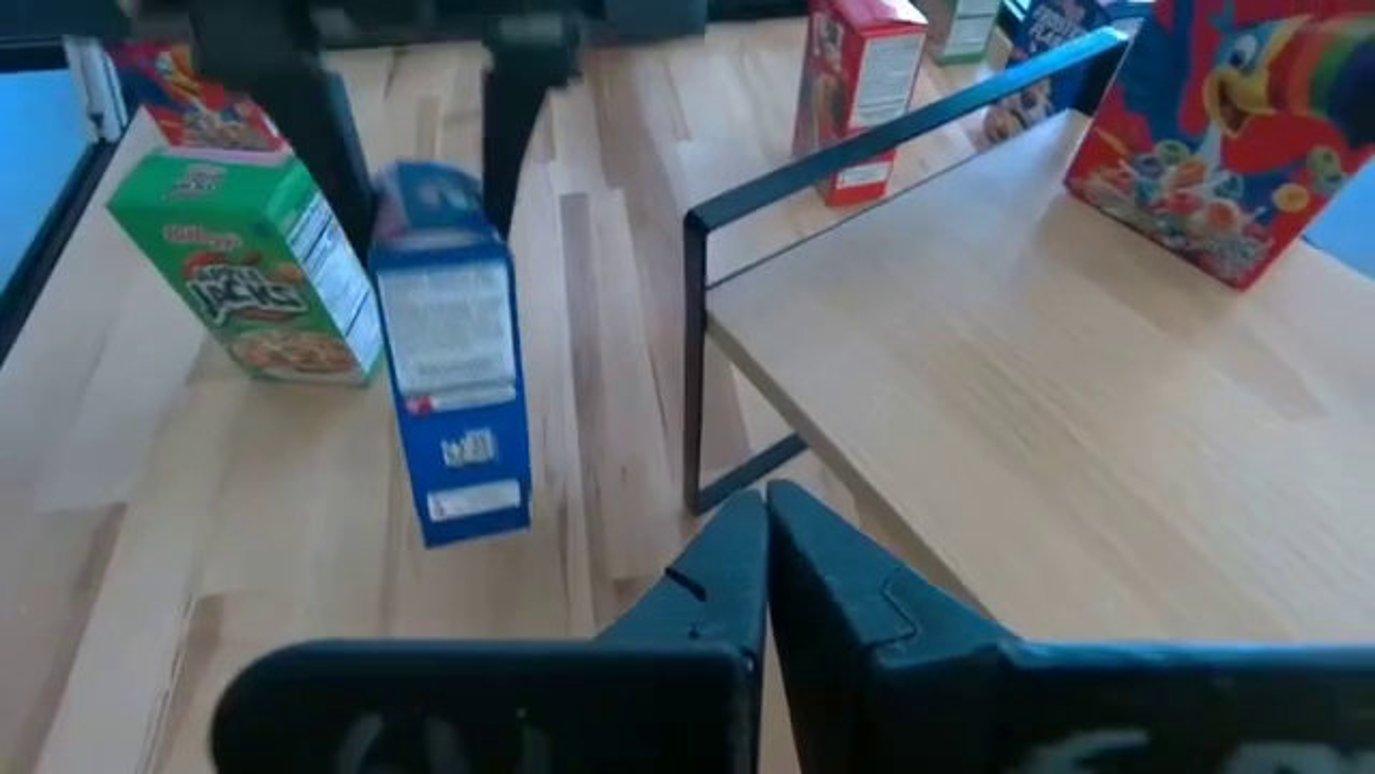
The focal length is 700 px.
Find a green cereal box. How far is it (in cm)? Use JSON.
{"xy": [230, 224], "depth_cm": 29.2}
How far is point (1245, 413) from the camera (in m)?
0.204
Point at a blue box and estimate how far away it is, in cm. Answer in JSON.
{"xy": [441, 267], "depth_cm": 20.0}
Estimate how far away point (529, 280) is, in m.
0.436
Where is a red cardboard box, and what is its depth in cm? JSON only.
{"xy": [207, 117], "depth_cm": 47.9}
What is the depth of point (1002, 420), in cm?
20.1
